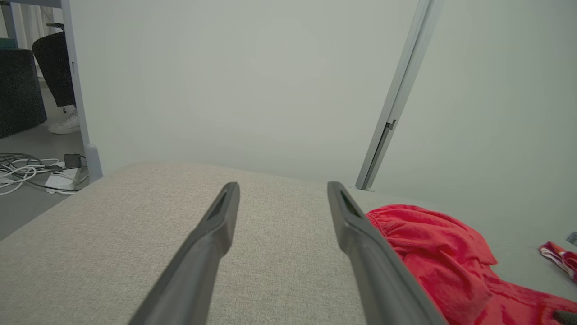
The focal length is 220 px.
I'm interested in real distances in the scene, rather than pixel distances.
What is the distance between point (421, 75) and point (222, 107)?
0.62 m

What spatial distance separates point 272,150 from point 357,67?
366mm

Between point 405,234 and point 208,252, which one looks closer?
point 208,252

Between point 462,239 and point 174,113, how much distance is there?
2.556 feet

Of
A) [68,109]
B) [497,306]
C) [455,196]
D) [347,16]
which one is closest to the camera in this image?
[497,306]

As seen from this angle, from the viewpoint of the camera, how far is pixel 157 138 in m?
0.75

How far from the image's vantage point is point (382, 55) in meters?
0.64

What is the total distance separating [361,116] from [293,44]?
0.996 ft

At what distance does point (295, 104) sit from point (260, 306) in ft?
1.95

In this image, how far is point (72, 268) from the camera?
0.22 metres

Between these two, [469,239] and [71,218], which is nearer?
[469,239]

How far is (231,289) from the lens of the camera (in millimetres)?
227

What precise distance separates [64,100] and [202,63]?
1.56 meters

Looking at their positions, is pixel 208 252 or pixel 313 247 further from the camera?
pixel 313 247

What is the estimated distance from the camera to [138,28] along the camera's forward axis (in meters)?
0.61

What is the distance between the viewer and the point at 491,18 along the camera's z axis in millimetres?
588

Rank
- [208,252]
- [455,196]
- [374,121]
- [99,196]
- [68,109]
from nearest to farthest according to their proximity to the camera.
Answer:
[208,252]
[99,196]
[374,121]
[455,196]
[68,109]

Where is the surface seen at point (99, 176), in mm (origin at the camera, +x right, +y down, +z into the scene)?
(-714, 14, 813)

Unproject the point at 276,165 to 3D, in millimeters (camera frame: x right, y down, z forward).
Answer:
(-44, -27, 785)

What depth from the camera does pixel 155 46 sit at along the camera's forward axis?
628mm

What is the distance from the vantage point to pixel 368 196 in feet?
1.58

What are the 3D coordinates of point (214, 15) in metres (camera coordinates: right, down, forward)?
(-0.204, -0.436, 0.596)

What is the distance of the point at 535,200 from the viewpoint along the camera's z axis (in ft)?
2.72
